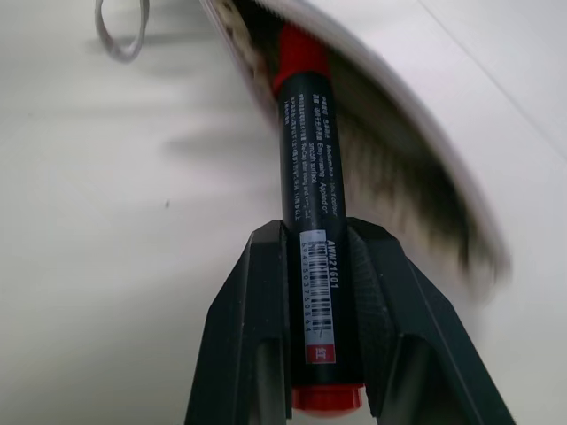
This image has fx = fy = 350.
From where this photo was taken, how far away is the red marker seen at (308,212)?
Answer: 8.7 centimetres
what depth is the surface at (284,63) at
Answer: 10.6 centimetres
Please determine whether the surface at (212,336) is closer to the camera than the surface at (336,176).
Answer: yes
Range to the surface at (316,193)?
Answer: 8.9 centimetres
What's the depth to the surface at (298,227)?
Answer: 8.7 centimetres
